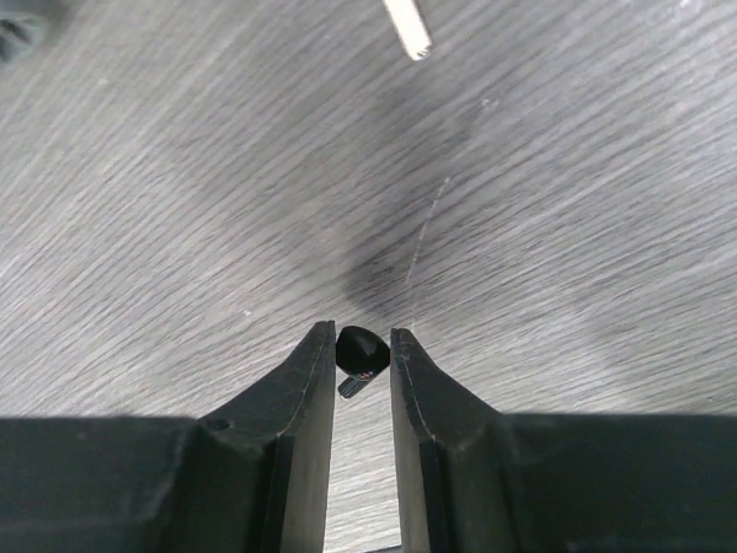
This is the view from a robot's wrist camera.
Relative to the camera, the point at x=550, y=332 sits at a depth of 14.8 cm.
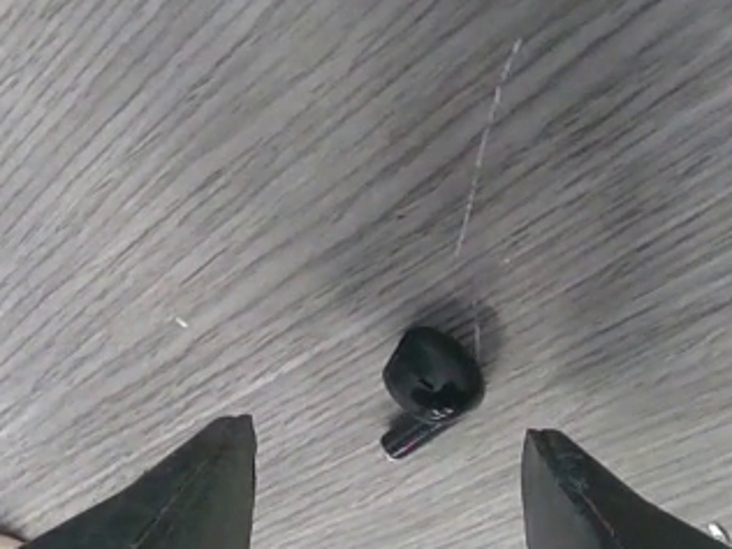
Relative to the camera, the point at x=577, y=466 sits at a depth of 11.9 cm.
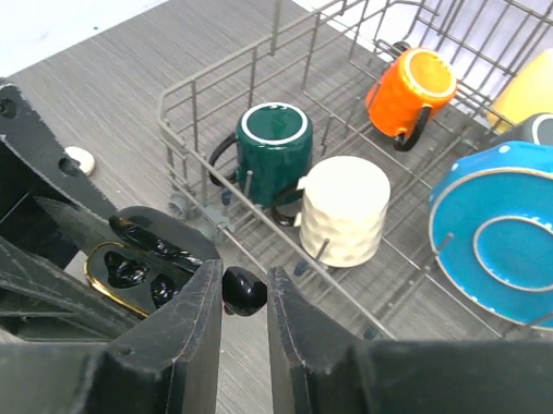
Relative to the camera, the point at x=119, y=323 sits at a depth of 17.3 cm.
